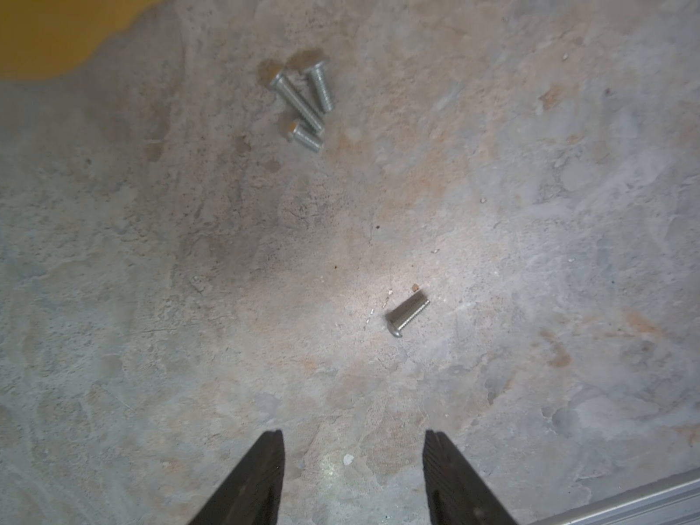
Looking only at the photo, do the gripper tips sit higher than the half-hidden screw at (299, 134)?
No.
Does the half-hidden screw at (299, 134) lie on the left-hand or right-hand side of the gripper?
Left for the half-hidden screw at (299, 134).
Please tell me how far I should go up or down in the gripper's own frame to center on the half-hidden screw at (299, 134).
Move 8.1 centimeters up.
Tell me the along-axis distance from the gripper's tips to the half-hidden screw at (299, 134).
Roughly 5.9 centimeters ahead of the tips.
